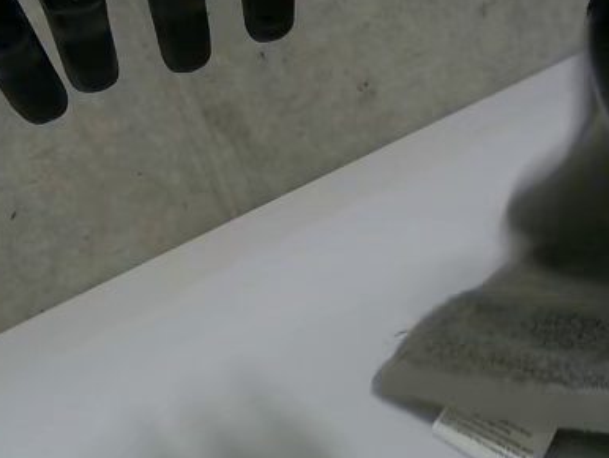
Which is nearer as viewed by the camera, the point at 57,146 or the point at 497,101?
the point at 57,146

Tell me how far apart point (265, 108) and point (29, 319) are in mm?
338

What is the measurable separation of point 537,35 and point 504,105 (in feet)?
0.598

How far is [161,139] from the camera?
65.3cm

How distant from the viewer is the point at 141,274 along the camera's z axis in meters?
0.620

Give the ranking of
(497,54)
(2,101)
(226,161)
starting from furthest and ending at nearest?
(497,54)
(226,161)
(2,101)

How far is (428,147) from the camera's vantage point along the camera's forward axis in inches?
26.88

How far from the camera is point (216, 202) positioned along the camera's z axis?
0.688 metres

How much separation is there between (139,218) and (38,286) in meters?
0.123

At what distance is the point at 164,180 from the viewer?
65.9cm

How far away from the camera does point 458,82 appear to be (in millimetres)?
814

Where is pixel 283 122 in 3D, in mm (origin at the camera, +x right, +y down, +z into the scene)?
(-25, -120, 713)

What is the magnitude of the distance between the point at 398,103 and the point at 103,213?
37.9cm

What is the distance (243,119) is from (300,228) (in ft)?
0.602

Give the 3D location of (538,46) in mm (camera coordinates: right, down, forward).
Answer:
(317, -246, 867)

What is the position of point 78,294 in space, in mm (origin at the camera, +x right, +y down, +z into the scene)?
(-234, 68, 628)

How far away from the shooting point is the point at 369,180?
24.91 inches

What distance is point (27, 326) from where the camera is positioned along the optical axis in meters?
0.592

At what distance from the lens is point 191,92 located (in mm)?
663

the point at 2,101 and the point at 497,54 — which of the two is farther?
the point at 497,54

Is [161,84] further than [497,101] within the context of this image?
No

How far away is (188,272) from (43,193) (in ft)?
0.568

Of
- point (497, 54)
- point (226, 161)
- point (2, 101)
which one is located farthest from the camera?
point (497, 54)
